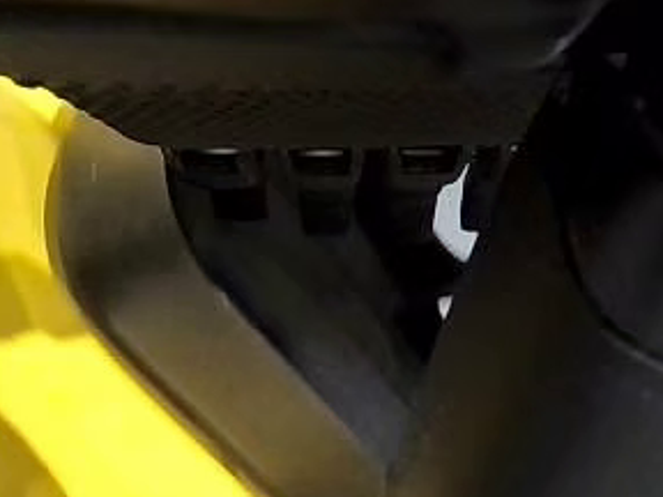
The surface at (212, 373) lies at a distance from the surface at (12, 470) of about 4.7 centimeters.
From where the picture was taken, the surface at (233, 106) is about 7.7 centimeters away.
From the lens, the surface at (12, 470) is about 10.7 centimeters away.
